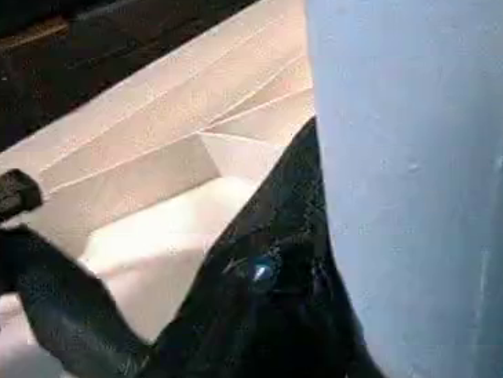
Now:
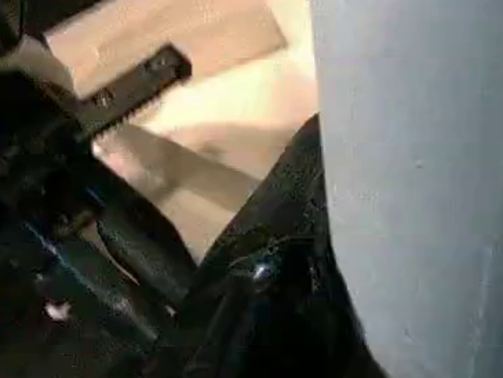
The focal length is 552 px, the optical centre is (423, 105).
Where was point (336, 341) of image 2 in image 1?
on the gripper
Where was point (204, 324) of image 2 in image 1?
on the gripper
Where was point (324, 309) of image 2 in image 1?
on the gripper
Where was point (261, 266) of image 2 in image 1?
on the gripper
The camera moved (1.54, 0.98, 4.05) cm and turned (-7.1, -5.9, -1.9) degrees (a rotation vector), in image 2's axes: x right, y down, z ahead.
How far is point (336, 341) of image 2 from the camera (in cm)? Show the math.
In image 1: it moves with the camera, so can't triangulate
Depth ≈ 7.5 cm
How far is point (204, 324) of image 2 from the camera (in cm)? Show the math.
In image 1: it moves with the camera, so can't triangulate
Depth ≈ 6.3 cm
